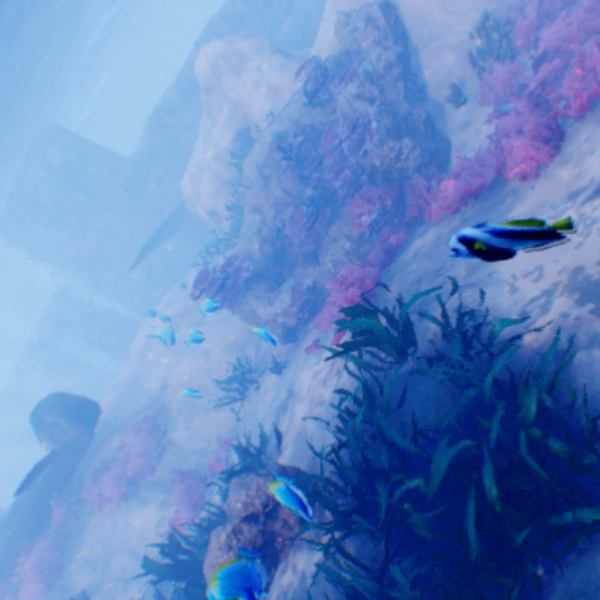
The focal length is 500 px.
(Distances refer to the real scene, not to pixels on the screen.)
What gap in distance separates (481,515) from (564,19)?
1003cm

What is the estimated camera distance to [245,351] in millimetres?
16044

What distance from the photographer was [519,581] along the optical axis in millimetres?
3823

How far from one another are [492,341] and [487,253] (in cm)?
406

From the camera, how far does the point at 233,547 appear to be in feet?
22.4

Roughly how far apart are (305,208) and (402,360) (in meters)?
6.65

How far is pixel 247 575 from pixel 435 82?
41.6 ft

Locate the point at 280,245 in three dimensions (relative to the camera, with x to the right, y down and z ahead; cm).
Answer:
(-45, -150, 1444)

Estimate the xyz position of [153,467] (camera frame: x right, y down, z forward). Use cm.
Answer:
(-419, 496, 1550)

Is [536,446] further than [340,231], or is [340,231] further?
[340,231]

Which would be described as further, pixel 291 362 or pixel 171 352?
pixel 171 352

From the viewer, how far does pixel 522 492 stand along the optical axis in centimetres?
444

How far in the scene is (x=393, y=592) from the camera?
4659mm

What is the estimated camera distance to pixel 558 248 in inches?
246

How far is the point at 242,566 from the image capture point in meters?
3.59

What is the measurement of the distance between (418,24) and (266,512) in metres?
12.4

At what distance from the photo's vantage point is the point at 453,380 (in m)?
5.79

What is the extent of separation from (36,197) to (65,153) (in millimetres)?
3786

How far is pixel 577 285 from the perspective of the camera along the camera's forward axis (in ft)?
18.7

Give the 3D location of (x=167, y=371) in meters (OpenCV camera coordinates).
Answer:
(-4.25, 2.41, 17.49)

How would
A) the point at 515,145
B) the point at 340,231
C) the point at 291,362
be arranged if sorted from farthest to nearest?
1. the point at 291,362
2. the point at 340,231
3. the point at 515,145

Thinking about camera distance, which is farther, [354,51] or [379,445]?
[354,51]

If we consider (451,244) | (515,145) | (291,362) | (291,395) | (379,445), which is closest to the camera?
(451,244)
